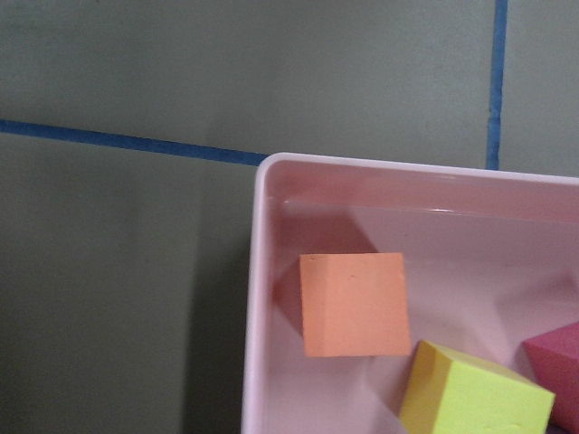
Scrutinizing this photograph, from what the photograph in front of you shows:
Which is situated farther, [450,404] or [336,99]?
[336,99]

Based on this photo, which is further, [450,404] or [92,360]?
[92,360]

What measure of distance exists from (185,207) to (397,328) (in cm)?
17.7

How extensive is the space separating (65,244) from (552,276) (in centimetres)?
36.9

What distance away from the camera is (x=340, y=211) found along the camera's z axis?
321 millimetres

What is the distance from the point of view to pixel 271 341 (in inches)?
12.24

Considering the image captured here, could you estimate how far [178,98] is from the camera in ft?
1.08

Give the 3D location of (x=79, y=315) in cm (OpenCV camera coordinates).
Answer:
(-15.7, 7.1, 31.3)

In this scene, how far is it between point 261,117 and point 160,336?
18.3 centimetres

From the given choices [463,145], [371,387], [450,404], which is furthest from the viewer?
[463,145]

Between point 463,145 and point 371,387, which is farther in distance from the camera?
point 463,145

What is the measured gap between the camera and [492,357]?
0.31m

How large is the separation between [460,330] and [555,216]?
11.0 centimetres

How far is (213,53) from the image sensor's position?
33.3 cm

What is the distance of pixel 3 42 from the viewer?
33.2cm

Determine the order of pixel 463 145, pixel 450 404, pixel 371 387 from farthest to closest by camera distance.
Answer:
pixel 463 145
pixel 371 387
pixel 450 404

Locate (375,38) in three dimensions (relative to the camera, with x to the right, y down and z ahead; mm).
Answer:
(69, -145, 336)

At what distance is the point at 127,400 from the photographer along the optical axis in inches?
12.11

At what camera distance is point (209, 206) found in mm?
322

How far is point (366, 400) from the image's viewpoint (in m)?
0.31

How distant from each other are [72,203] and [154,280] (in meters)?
0.09

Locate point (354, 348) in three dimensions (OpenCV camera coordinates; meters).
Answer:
(0.038, 0.077, 0.252)

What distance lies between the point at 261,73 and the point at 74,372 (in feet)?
0.87
